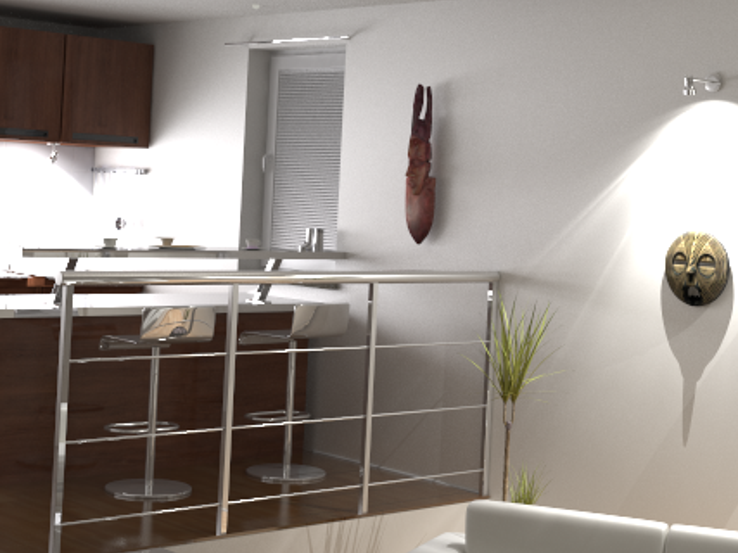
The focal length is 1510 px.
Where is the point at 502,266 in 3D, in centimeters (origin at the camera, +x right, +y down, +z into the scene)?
(62, -5, 708)

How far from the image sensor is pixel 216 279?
19.7 feet

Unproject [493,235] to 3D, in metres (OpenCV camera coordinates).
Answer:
(0.59, -0.19, 7.12)

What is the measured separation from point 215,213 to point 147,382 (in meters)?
1.67

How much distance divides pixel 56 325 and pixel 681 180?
289 centimetres

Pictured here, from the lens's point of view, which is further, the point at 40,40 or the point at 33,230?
the point at 33,230

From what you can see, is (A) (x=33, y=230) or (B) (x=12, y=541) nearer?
(B) (x=12, y=541)

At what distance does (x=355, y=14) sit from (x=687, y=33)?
7.01ft

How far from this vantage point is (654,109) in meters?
6.42

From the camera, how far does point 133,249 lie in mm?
7032

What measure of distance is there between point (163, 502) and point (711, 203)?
105 inches

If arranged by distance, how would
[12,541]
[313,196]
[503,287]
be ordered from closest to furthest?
[12,541], [503,287], [313,196]

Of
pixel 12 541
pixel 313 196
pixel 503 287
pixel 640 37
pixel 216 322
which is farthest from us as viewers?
pixel 313 196

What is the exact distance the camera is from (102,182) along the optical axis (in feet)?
31.4

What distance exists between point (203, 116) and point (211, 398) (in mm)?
1983

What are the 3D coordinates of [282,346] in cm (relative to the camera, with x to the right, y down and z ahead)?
(-45, 36, 789)

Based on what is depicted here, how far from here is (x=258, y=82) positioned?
8.59 meters

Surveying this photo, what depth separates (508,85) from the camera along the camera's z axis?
7038 mm

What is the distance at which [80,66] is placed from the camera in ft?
29.1

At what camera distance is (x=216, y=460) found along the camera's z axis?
302 inches

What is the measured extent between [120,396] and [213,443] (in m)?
0.62

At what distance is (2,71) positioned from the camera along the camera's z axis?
28.1ft
